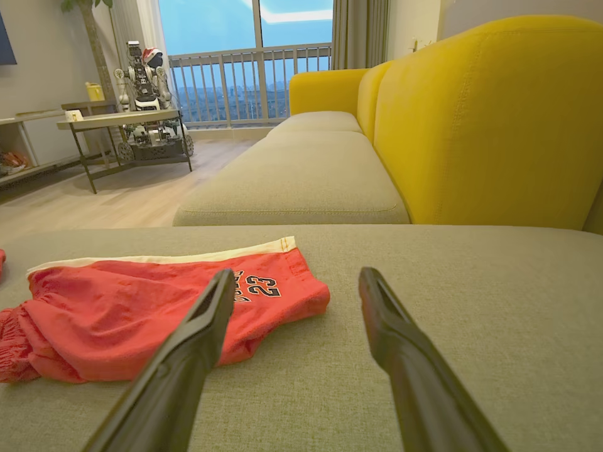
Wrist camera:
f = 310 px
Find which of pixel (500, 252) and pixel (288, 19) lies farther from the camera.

Pixel (288, 19)

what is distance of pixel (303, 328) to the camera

27.5 centimeters

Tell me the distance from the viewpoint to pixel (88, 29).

294.0 centimeters

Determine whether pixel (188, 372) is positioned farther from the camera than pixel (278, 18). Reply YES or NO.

NO

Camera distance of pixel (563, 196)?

57.4 centimeters

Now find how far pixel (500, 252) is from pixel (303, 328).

28.6 centimeters

